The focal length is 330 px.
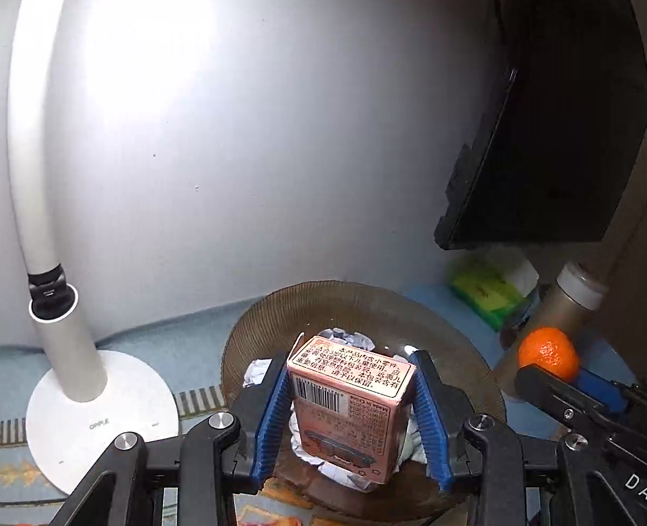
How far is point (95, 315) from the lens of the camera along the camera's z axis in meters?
0.275

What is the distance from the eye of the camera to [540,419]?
1.118 feet

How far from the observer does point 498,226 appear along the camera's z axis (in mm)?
343

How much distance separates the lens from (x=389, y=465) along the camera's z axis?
0.110 meters

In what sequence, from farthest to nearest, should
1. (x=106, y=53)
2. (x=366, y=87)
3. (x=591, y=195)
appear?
(x=591, y=195), (x=366, y=87), (x=106, y=53)

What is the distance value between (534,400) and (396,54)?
0.324 meters

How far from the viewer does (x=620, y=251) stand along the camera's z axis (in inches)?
60.30

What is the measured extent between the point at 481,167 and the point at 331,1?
208mm

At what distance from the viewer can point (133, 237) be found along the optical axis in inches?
10.34

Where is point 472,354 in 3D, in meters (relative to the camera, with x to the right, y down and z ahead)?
(0.164, 0.101, 0.328)

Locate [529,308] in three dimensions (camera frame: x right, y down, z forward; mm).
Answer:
(361, 79, 494)

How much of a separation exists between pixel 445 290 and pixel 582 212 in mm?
326

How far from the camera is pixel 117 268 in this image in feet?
0.880

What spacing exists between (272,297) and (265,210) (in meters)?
0.087

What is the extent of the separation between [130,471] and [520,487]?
0.087 meters

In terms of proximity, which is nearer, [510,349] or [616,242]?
[510,349]

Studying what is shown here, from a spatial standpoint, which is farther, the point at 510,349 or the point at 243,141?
the point at 510,349

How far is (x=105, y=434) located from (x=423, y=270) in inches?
19.38

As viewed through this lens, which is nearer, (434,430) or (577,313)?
(434,430)

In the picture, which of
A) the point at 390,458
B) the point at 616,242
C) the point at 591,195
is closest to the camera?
the point at 390,458

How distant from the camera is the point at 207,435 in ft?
0.231

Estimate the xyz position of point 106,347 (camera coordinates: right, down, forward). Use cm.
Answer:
(-23.3, 8.7, 28.6)

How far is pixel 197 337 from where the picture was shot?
0.340 metres
